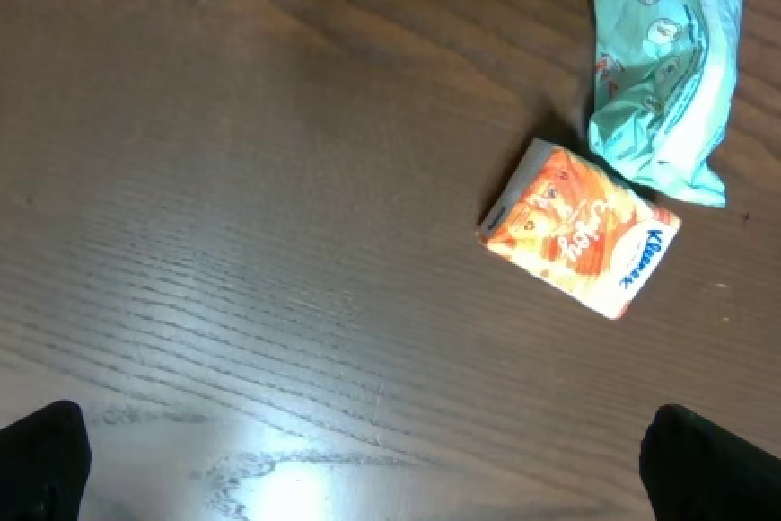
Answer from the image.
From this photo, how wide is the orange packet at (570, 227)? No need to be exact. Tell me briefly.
Approximately 5 centimetres.
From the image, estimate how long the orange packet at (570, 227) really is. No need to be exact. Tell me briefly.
7 centimetres or so.
